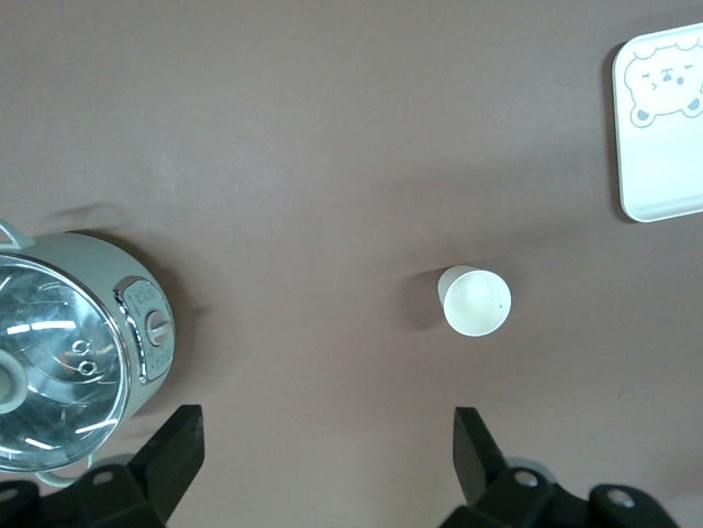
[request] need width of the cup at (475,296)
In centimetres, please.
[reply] 8.0
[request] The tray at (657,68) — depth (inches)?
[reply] 20.0
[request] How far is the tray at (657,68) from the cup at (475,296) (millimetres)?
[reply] 356
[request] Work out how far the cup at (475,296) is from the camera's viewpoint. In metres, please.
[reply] 0.485
